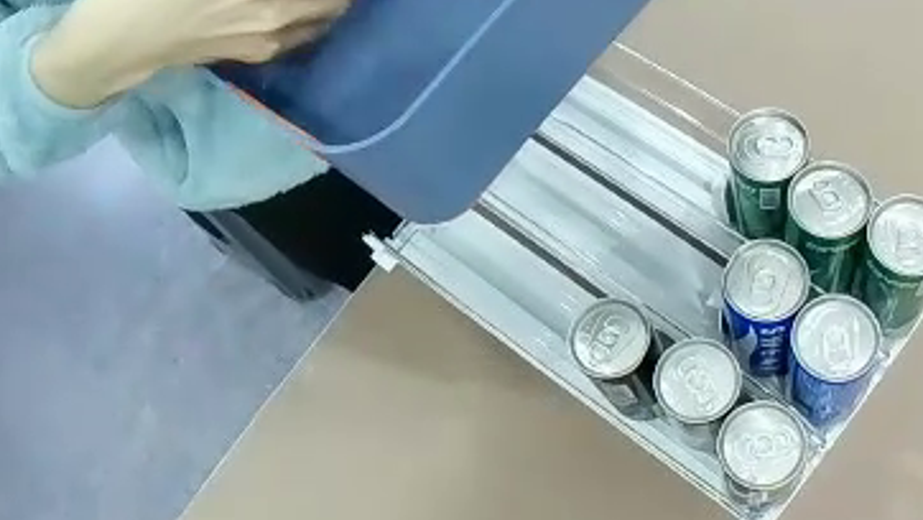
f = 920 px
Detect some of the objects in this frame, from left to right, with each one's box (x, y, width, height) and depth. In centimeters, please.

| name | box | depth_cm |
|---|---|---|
| green soda can | [729, 110, 79, 130] | 55.0 |
| green soda can | [785, 163, 87, 130] | 53.1 |

